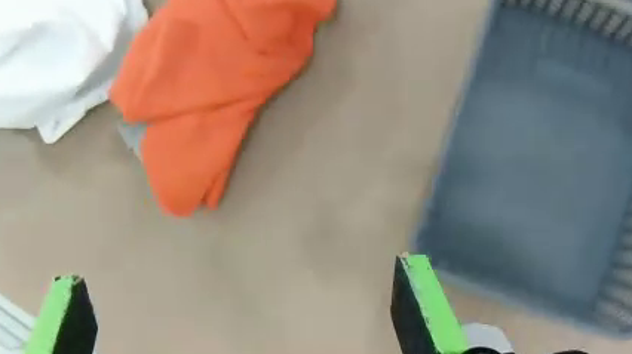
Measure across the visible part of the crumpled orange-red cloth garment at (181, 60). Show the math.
Actual size ≈ 15.9 cm
Endpoints: (135, 39), (266, 101)
Size in pixels = √((266 - 135)² + (101 - 39)²) = 145 px
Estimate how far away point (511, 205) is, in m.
0.510
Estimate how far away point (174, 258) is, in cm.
59.9
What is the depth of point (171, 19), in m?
0.542
